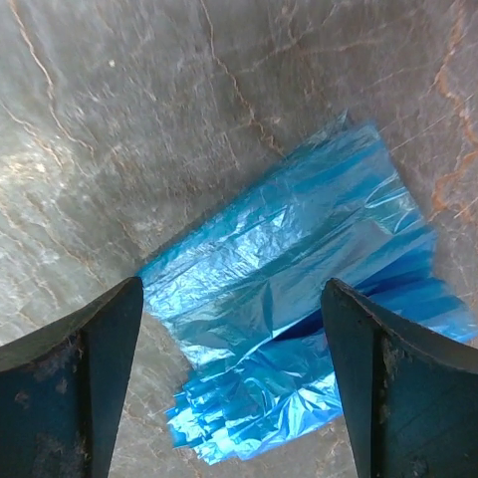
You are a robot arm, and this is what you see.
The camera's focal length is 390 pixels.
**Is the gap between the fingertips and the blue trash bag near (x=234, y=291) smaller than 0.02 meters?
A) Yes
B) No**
A) Yes

